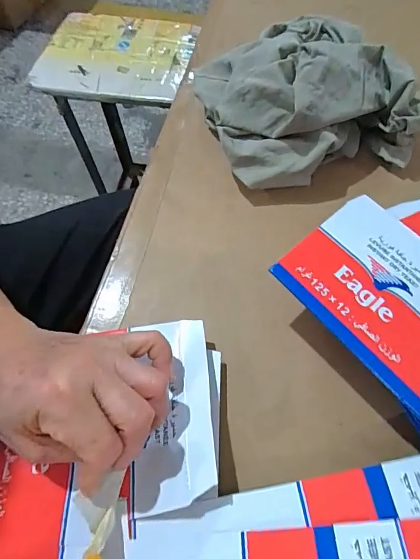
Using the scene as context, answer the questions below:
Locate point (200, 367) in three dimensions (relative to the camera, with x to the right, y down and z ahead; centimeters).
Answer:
(-0.6, 5.9, 26.7)

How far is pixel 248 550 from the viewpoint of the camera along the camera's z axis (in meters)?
0.227

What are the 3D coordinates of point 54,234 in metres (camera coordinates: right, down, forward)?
(-0.159, -0.047, 0.406)

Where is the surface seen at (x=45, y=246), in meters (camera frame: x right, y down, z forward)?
(-0.168, -0.034, 0.403)

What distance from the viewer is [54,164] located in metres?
1.294

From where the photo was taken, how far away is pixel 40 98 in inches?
55.82

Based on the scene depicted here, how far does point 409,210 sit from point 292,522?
0.767 ft

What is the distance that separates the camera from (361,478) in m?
0.239

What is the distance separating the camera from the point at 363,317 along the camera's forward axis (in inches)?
9.85

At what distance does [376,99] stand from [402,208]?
11.2 centimetres

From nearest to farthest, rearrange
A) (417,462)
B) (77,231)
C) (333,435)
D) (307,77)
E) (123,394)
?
(123,394) → (417,462) → (333,435) → (307,77) → (77,231)

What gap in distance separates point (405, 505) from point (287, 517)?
6.9 centimetres

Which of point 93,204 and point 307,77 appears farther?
point 93,204

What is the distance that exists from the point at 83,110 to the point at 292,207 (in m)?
1.228

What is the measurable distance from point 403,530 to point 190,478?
0.123 m

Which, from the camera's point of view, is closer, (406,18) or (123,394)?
(123,394)

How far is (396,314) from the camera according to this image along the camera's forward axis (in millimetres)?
252

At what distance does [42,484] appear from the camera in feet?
0.789

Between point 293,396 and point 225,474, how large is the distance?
0.228 ft

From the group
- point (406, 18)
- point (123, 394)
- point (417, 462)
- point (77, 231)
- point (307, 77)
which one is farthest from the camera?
point (406, 18)

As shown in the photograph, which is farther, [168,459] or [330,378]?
[330,378]

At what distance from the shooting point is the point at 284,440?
0.269 m

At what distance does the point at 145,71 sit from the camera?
67.5cm
